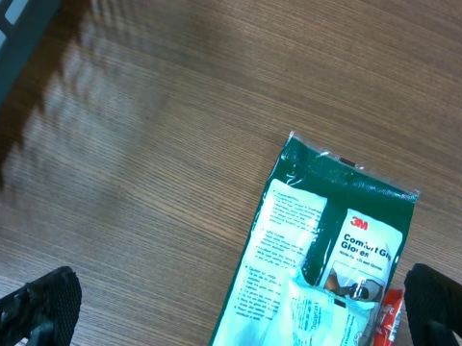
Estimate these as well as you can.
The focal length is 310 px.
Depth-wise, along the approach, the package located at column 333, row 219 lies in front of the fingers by 15.5 cm.
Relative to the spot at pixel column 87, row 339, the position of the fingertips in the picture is higher.
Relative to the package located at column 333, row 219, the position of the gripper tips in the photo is lower.
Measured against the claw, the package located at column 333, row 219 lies right.
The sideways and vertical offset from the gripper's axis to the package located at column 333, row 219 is 7.8 cm right and 8.2 cm down.
